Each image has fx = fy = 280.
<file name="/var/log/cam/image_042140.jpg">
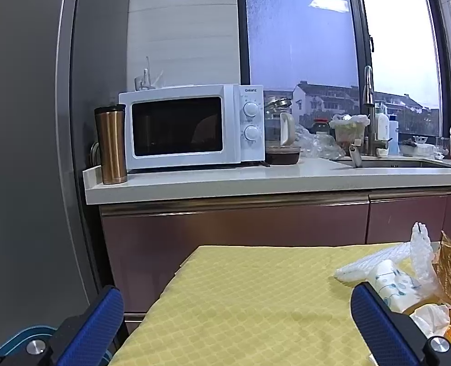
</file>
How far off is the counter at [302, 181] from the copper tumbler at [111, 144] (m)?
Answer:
Approximately 0.49 m
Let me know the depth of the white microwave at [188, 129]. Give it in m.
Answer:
Approximately 0.84 m
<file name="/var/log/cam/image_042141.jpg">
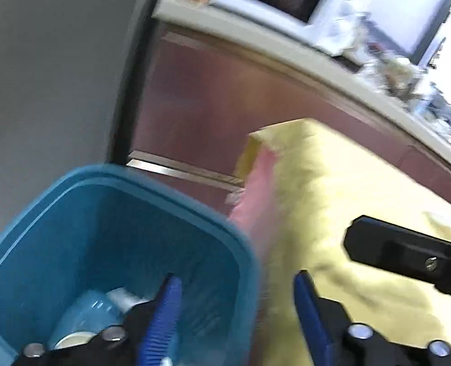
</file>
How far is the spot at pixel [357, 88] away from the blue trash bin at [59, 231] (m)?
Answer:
Approximately 0.62 m
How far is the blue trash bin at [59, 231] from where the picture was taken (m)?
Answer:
Approximately 0.22 m
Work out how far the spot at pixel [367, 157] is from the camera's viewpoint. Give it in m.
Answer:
Approximately 0.38 m
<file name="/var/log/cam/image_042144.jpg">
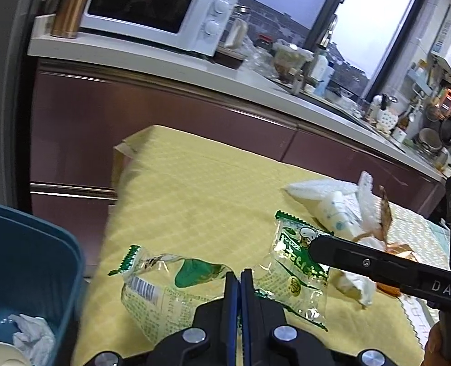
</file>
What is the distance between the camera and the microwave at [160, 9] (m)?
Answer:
Approximately 0.67 m
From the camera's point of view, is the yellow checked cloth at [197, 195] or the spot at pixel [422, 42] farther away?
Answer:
The spot at pixel [422, 42]
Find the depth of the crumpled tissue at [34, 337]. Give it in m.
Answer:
Approximately 0.28 m
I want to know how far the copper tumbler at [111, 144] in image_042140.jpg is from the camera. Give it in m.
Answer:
Approximately 0.68 m
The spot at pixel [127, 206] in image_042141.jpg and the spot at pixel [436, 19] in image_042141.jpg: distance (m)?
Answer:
Approximately 1.69 m
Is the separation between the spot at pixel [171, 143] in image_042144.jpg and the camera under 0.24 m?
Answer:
No
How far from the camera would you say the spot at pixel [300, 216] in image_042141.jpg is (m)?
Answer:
Approximately 0.23 m
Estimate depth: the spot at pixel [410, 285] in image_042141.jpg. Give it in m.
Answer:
Approximately 0.19 m
